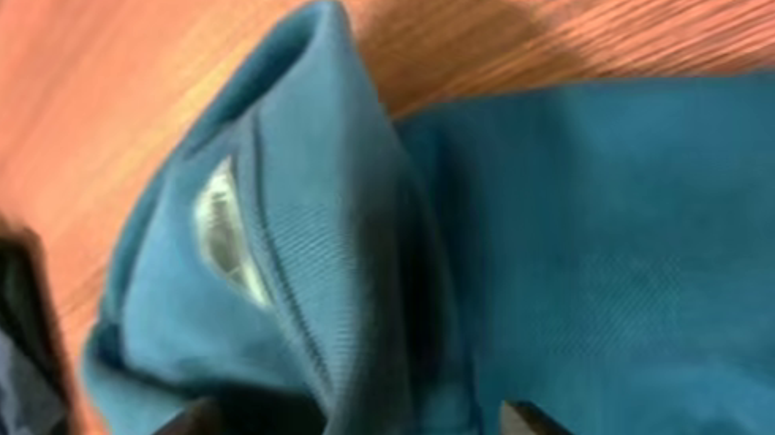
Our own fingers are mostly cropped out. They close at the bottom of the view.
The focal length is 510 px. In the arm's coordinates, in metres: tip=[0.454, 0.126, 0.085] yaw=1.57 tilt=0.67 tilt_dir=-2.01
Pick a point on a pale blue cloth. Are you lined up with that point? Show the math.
Pale blue cloth: pixel (590, 249)
Going straight down, the gripper lands at: (524, 312)
Gap right in the image: about 0.018 m
Gap up in the image: about 0.022 m
Image right, in the arm's axes = (cos(yaw), sin(yaw)) = (cos(1.57), sin(1.57)) = (0.001, 1.000)
Image up, in the arm's axes = (-sin(yaw), cos(yaw)) = (-1.000, 0.001)
Move = gap right * image right + gap up * image up = 0.018 * (0.001, 1.000) + 0.022 * (-1.000, 0.001) = (-0.022, 0.018) m
New position = tip + move = (0.454, 0.126) + (-0.022, 0.018) = (0.432, 0.144) m
Length of the move = sqrt((-0.022)^2 + 0.018^2) = 0.028 m
Lined up (within 0.02 m)? 0.028 >= 0.02, so no
